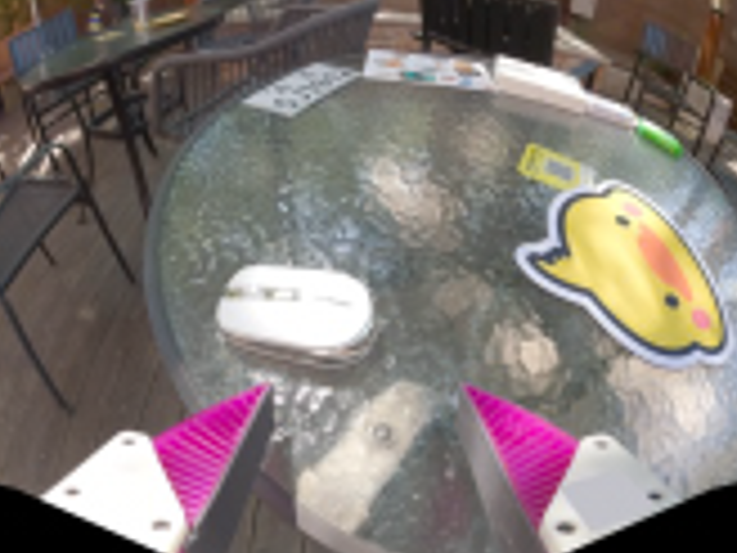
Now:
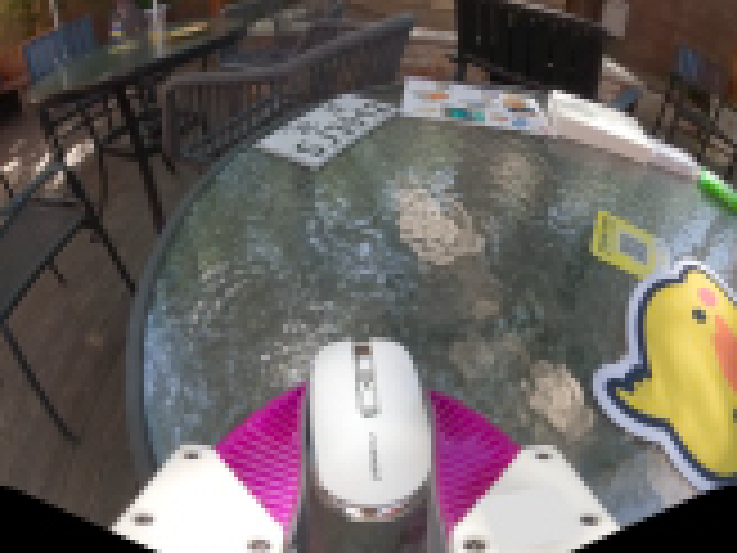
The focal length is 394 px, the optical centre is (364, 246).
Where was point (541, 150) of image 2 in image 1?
[484, 103]
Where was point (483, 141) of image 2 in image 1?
[433, 98]
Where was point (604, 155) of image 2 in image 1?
[543, 107]
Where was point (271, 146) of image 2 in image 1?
[251, 103]
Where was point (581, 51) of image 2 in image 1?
[536, 25]
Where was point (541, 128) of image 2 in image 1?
[484, 85]
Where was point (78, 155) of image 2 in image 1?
[65, 141]
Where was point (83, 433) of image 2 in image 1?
[77, 403]
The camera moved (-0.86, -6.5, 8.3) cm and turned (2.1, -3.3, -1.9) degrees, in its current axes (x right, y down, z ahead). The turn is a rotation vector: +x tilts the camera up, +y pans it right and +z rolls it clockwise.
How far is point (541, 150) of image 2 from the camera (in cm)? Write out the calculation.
Same point in image 1: (484, 103)
Lens distortion: too large to triangulate
Depth by eye ≈ 43.4 cm
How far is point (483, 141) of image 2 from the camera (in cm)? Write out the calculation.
Same point in image 1: (433, 98)
Lens distortion: too large to triangulate
Depth by eye ≈ 43.7 cm
